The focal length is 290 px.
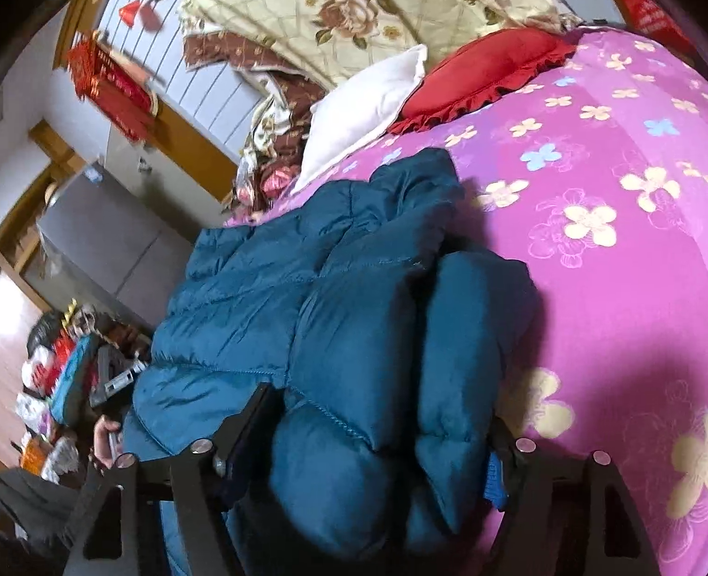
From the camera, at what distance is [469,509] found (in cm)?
6.7

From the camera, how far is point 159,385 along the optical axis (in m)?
0.172

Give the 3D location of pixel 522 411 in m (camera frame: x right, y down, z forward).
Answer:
(0.069, 0.049, 0.093)

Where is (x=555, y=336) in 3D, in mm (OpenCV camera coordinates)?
(89, 19, 103)

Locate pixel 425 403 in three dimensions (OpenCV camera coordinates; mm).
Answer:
(23, 37, 84)

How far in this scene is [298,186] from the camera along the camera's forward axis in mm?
702

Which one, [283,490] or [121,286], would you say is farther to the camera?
[121,286]

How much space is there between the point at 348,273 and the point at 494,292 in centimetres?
6.7

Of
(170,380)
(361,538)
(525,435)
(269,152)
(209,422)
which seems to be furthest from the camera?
(269,152)

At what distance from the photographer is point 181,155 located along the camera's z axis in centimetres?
130.0

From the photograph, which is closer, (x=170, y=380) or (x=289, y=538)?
(x=289, y=538)

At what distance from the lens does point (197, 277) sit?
0.272 m

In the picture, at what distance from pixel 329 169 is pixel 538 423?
64.4 cm

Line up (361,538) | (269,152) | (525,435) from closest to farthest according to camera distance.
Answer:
(361,538), (525,435), (269,152)

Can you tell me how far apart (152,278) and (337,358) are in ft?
5.495

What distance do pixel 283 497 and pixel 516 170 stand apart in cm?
25.6

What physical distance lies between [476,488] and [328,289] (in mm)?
103

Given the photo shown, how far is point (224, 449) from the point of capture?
0.070m

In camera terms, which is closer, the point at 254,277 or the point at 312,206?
the point at 254,277

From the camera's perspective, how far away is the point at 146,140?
1.171m

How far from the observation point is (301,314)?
0.452 feet

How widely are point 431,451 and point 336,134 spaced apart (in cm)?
67.5

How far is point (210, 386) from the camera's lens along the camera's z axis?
14.6 centimetres
